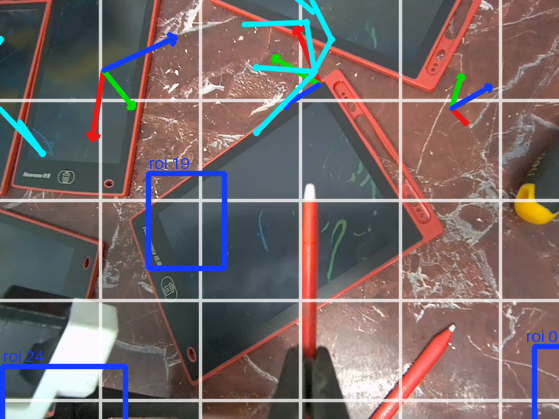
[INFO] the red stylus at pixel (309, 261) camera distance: 0.085 m
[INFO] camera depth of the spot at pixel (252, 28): 0.272 m
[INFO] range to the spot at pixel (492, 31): 0.206 m
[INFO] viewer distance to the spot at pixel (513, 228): 0.193 m
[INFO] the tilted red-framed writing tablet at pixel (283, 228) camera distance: 0.243 m
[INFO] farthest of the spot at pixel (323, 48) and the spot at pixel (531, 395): the spot at pixel (323, 48)
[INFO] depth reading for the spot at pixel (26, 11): 0.366 m
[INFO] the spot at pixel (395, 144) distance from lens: 0.223 m
